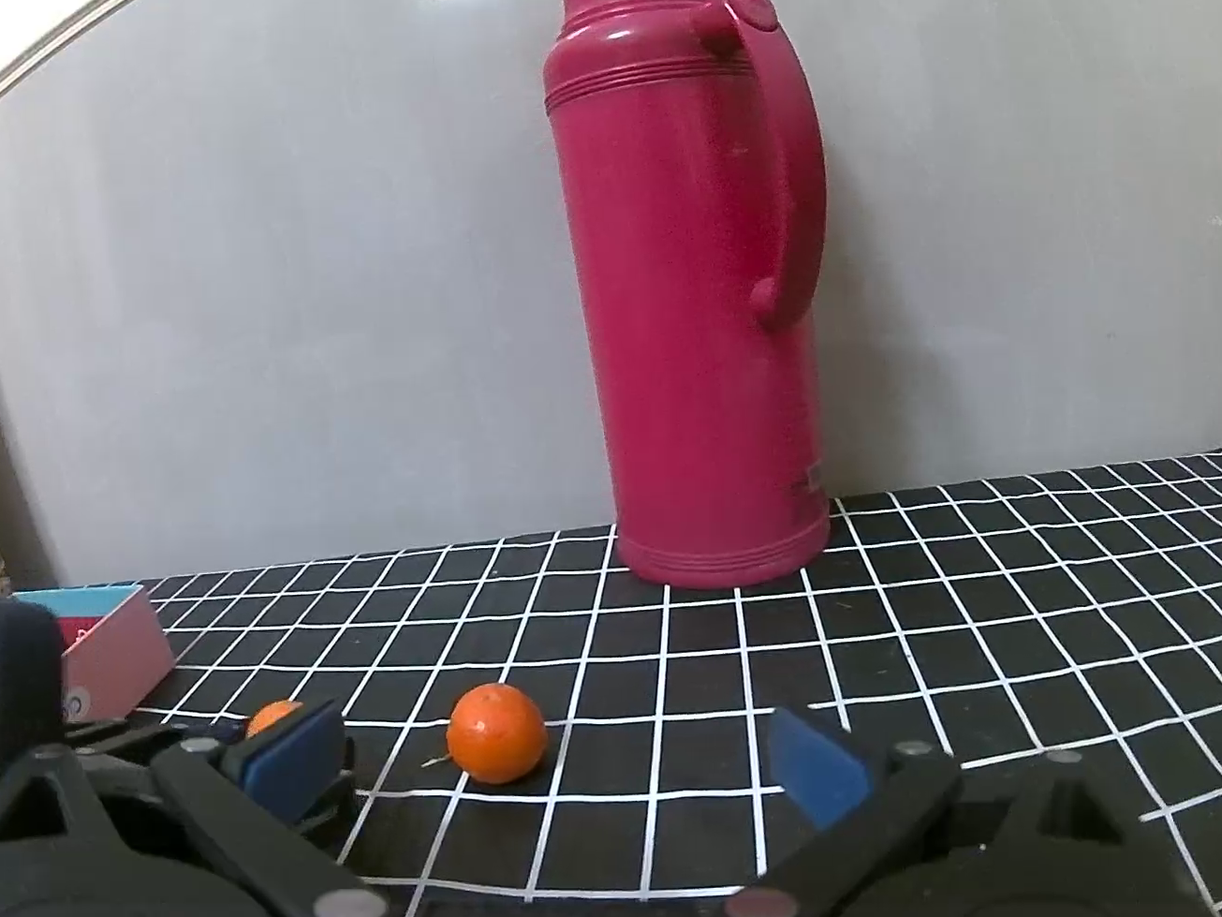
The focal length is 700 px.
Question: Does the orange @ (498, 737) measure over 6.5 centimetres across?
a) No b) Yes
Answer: a) No

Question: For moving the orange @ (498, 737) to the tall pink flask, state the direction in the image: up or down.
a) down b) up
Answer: b) up

